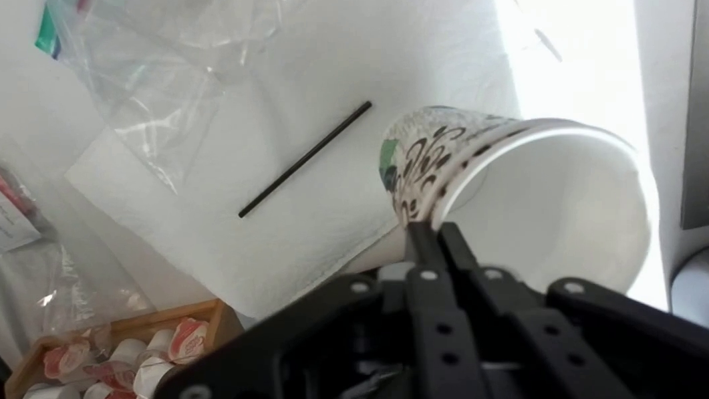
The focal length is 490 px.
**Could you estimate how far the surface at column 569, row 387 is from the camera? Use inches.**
3.2 in

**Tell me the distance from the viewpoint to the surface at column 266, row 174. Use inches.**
13.0 in

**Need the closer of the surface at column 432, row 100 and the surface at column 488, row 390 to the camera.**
the surface at column 488, row 390

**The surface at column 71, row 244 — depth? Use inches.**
14.0 in

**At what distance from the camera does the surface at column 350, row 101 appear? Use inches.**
12.0 in

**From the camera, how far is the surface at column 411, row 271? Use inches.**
5.1 in

